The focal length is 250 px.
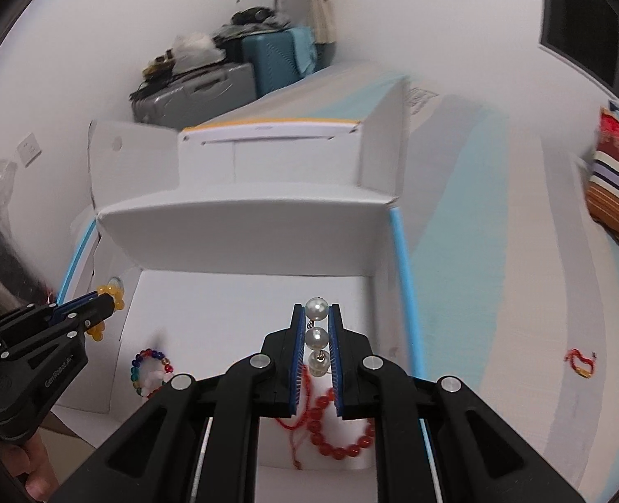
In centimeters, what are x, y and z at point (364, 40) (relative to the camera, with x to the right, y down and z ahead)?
(25.4, -101.6, 88.6)

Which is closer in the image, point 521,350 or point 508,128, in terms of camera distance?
point 521,350

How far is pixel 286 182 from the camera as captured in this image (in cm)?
42.8

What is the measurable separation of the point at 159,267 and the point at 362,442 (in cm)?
32.8

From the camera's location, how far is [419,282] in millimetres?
298

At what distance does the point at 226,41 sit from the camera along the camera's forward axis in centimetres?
71.9

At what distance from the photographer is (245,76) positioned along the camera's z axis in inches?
30.48

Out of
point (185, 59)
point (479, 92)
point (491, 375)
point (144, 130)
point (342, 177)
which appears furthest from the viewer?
point (479, 92)

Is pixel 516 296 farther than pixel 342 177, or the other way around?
pixel 342 177

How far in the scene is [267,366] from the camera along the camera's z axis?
71 mm

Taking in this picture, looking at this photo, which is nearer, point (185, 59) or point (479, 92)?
point (185, 59)

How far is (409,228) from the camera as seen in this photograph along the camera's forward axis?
0.361 meters

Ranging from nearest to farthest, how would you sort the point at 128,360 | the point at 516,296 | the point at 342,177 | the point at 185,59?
1. the point at 128,360
2. the point at 516,296
3. the point at 342,177
4. the point at 185,59

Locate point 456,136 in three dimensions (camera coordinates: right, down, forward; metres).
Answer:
(0.431, -0.343, 0.604)

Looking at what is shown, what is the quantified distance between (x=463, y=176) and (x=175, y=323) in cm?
60.3

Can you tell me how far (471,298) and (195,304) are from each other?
35.2cm

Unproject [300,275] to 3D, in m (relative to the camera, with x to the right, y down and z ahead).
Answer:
(-0.011, 0.029, 0.305)

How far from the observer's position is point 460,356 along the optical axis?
232 millimetres

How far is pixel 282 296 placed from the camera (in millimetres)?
290

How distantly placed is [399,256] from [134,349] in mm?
324

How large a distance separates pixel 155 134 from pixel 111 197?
149 millimetres

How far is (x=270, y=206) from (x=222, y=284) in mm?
139

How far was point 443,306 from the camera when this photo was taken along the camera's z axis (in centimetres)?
27.4
